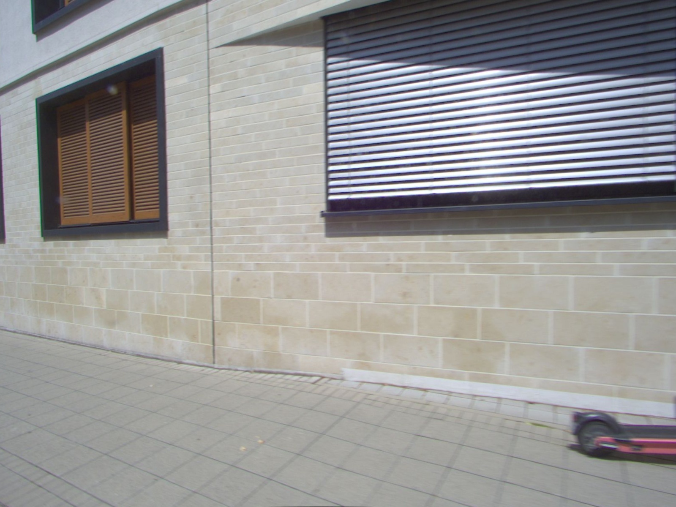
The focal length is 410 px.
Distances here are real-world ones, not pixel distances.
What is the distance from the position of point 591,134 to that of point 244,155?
3.11 metres

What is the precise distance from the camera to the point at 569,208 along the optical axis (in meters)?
3.33

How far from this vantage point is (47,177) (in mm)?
6266

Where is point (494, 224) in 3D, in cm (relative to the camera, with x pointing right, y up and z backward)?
(129, 23, -351)

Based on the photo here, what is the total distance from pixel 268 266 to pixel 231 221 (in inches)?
25.6

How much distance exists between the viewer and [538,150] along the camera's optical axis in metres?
3.41

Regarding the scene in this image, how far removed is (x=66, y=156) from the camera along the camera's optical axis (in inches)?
251

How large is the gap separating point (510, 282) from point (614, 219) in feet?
2.80

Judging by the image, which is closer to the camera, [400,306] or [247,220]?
[400,306]

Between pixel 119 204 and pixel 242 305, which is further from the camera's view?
pixel 119 204

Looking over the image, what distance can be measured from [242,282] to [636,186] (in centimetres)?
353

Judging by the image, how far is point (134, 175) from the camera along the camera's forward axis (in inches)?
219

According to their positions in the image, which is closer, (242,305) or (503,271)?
(503,271)

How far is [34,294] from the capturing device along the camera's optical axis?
6536 mm

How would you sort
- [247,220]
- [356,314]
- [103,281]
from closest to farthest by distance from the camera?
[356,314], [247,220], [103,281]

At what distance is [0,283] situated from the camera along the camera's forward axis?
7.23 meters

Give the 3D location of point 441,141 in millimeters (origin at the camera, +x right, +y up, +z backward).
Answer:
(899, 940, -3680)

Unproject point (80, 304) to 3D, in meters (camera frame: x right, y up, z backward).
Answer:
(-3.72, -0.71, -5.82)

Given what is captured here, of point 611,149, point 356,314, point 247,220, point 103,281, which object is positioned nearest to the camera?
point 611,149

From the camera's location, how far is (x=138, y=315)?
5153 millimetres

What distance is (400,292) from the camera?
12.4 ft

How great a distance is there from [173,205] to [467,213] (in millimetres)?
3281

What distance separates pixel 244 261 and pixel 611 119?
11.2 feet
